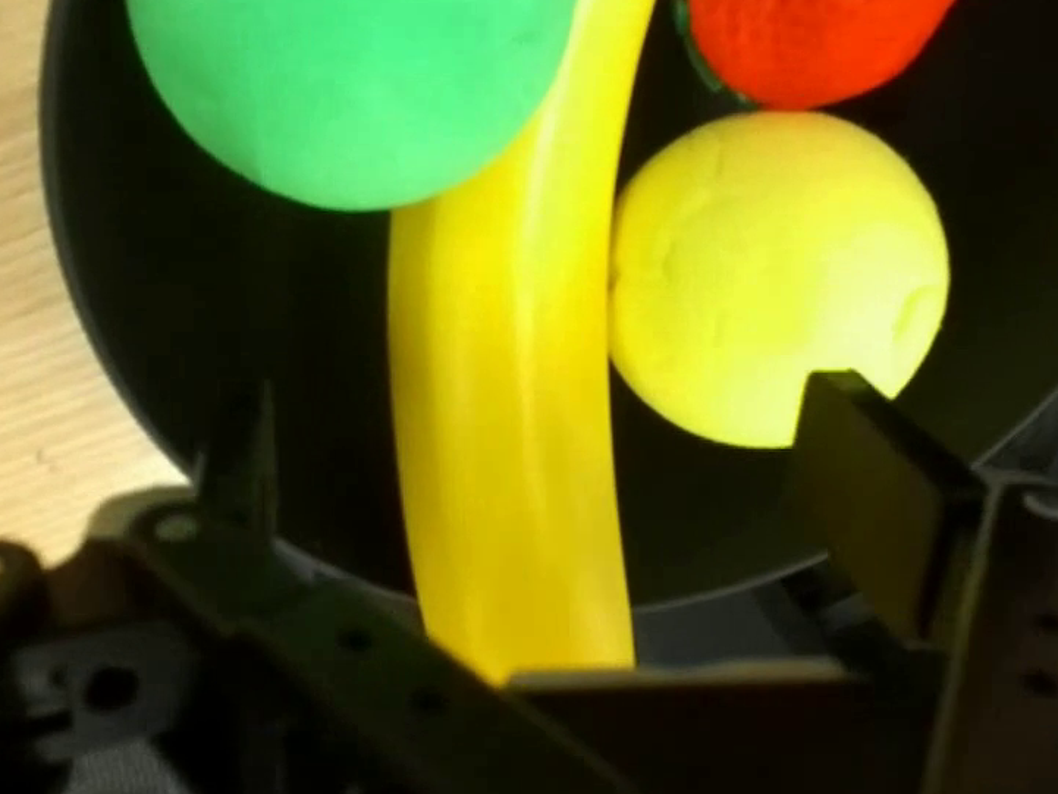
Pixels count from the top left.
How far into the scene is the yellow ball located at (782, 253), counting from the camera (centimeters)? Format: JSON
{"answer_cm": 17.1}

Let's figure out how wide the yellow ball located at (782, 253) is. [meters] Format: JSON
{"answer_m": 0.054}

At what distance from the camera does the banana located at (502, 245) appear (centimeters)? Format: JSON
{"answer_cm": 16.5}

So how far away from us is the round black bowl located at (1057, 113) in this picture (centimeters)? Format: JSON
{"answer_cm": 18.6}

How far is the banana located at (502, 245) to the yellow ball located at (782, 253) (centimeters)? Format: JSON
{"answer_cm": 4.6}

